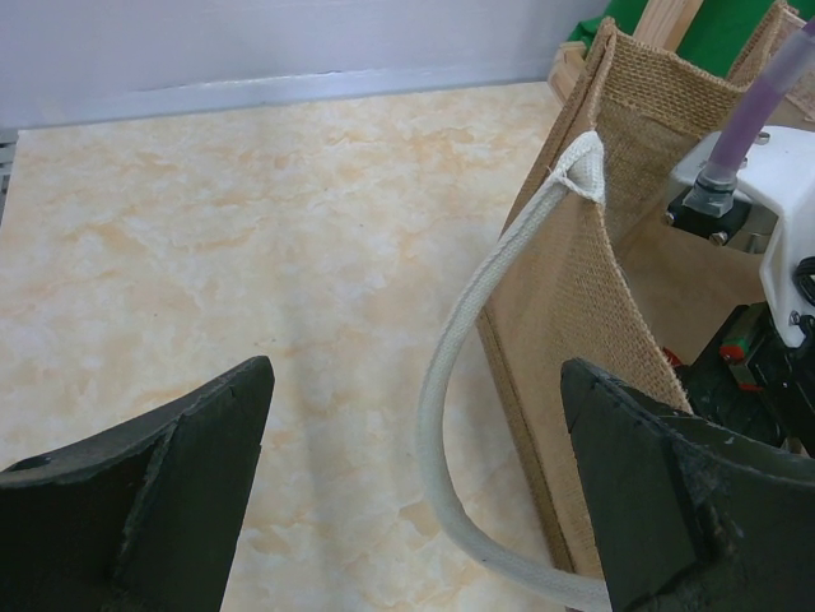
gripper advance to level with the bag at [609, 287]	0.035 meters.
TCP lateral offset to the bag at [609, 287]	Right 0.066 meters.
